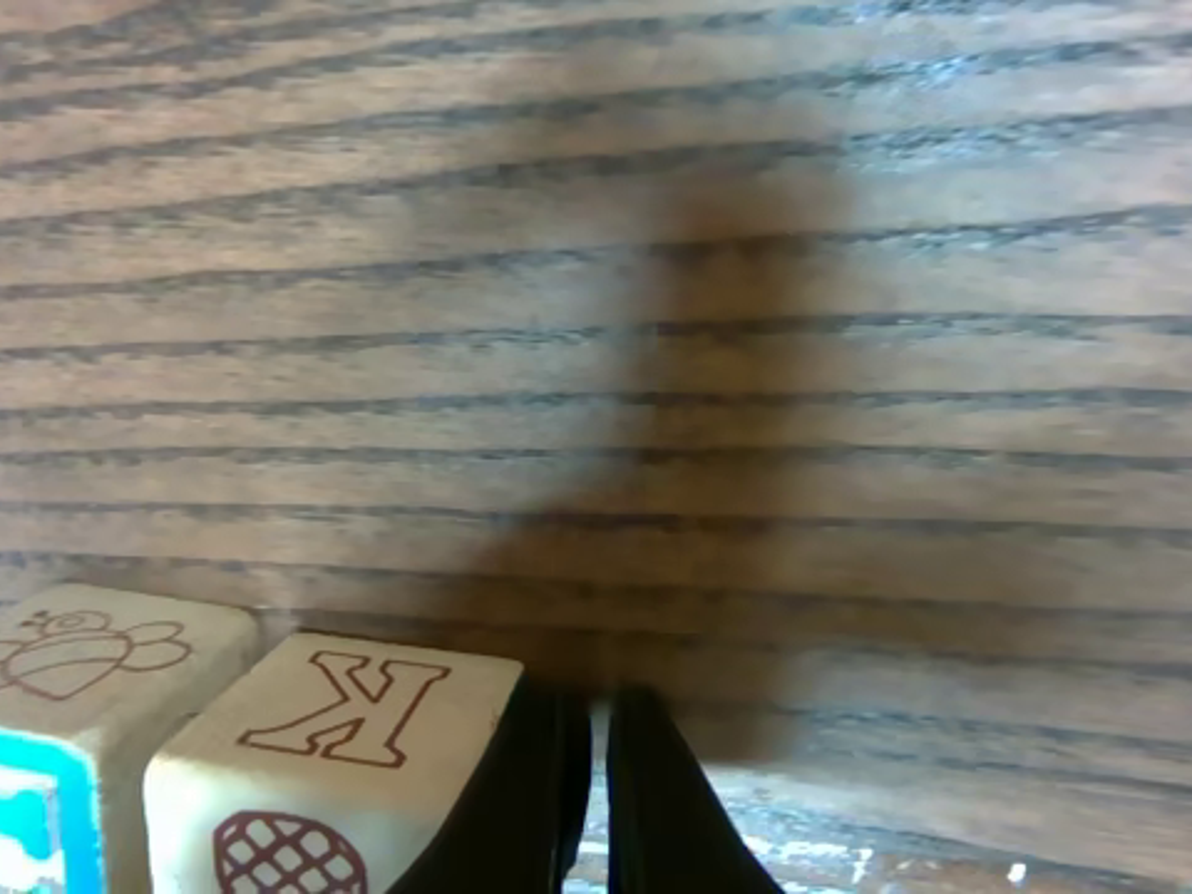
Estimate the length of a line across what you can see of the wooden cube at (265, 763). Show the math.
Actual size ≈ 3.0 cm
Opposite edges: (152, 763), (475, 763)
Size in pixels = 475 - 152 = 323 px
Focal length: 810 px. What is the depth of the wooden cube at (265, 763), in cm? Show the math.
Depth = focal length · actual size / size in pixels = 810 · 3.0 / 323 = 7.5 cm
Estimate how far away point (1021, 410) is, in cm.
8.3
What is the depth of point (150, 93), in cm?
9.0
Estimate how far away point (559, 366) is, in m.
0.09
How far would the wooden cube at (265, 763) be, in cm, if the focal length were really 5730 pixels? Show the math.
Depth = focal length · actual size / size in pixels = 5730 · 3.0 / 323 = 53.2 cm
